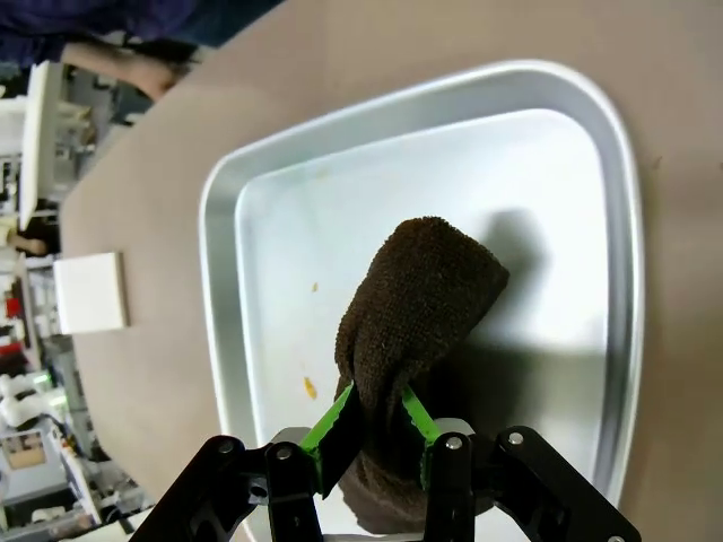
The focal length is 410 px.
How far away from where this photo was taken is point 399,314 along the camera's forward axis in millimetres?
127

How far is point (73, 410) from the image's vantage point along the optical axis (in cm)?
173.6

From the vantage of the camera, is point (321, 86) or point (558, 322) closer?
point (558, 322)

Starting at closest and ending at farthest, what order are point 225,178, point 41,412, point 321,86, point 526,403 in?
1. point 526,403
2. point 321,86
3. point 225,178
4. point 41,412

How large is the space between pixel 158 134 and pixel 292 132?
0.268 meters

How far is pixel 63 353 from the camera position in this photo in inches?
71.12

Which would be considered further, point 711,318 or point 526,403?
point 526,403

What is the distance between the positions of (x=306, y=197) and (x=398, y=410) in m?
0.184

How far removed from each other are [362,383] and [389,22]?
8.37 inches

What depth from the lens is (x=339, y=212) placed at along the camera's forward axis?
0.843ft

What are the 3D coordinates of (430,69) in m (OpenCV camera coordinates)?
(0.038, -0.117, 0.207)

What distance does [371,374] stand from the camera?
0.416 ft

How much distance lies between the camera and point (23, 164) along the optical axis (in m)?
1.389

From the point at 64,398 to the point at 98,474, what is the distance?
20.54 inches

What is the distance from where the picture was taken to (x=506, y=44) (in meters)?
0.178

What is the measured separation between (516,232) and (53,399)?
7.793 feet

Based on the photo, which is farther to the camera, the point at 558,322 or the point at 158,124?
the point at 158,124

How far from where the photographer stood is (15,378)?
1.805 metres

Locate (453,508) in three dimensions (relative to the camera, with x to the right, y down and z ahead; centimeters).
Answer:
(2.0, 4.9, 7.8)

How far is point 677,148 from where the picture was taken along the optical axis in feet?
0.444

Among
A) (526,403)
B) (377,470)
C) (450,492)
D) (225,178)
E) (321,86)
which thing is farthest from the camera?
(225,178)

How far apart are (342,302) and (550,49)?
0.626 ft

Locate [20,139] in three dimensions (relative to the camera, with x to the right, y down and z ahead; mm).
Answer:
(-2841, -1168, 2440)
